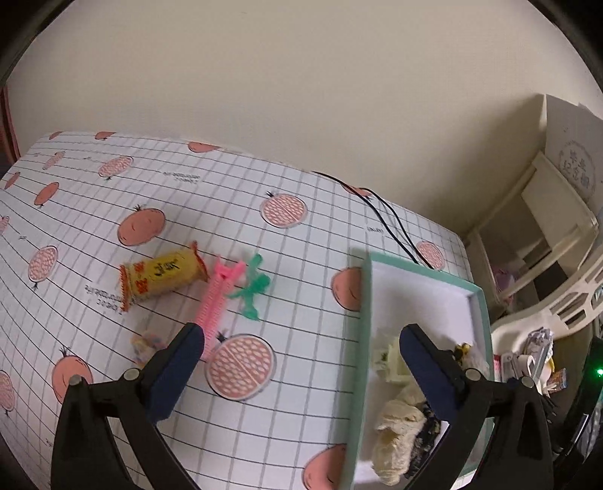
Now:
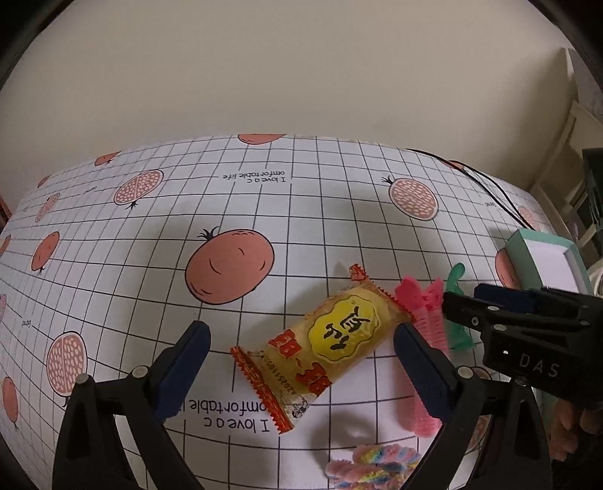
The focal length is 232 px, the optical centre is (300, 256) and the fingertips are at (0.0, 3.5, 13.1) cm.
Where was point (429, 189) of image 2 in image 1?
[306, 206]
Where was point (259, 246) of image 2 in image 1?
[159, 220]
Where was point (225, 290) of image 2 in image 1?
[133, 239]
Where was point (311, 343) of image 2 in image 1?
[147, 269]
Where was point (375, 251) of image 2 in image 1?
[221, 238]
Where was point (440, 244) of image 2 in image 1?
[279, 246]
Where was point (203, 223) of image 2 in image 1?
[139, 200]
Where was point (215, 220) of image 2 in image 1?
[145, 200]
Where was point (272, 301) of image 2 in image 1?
[150, 250]
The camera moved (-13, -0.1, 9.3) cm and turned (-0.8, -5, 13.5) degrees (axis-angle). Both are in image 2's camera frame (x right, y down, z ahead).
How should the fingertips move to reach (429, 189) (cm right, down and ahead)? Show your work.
Match in image 1: (306, 206)
Lens distortion: too large to triangulate
Depth ~ 22.8 cm
Right of the camera ~ 14.9 cm
Down from the camera ~ -7.7 cm
Offset = (right, down, depth) - fingertips = (14.9, -7.7, 22.8) - (0.0, 3.5, 13.1) = (14.9, -11.2, 9.7) cm
Would the fingertips close on that exact spot? no
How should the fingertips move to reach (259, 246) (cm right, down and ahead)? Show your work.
Match in image 1: (159, 220)
Lens distortion: too large to triangulate
Depth ~ 17.1 cm
Right of the camera = (x - centre x) * depth / focal length = (259 - 300) * 17.1 / 232 = -3.0 cm
Down from the camera = (y - centre y) * depth / focal length = (246 - 256) * 17.1 / 232 = -0.7 cm
Offset = (right, down, depth) - fingertips = (-3.0, -0.7, 17.1) - (0.0, 3.5, 13.1) = (-3.0, -4.2, 4.0) cm
Would the fingertips close on that exact spot? no
